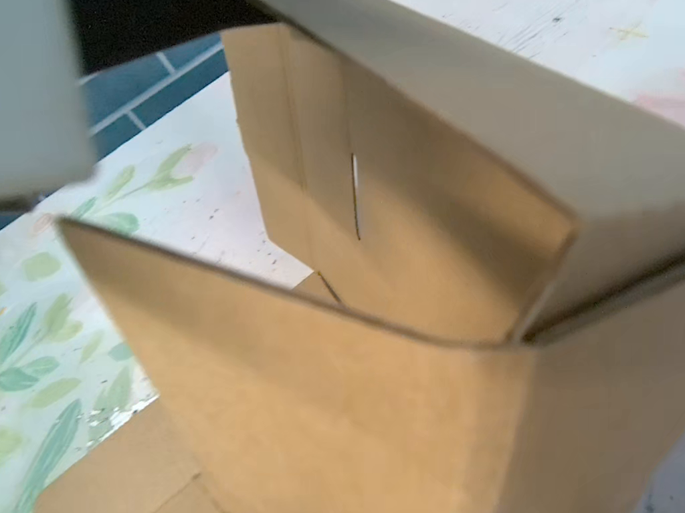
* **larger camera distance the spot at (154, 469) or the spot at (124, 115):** The spot at (124, 115)
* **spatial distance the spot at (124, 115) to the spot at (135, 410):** 38.0 cm
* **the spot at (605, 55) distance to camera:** 29.9 cm
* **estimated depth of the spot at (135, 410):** 29.3 cm
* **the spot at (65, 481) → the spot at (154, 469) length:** 5.8 cm
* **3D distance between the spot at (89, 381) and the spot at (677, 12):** 46.7 cm
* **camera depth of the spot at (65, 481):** 27.7 cm
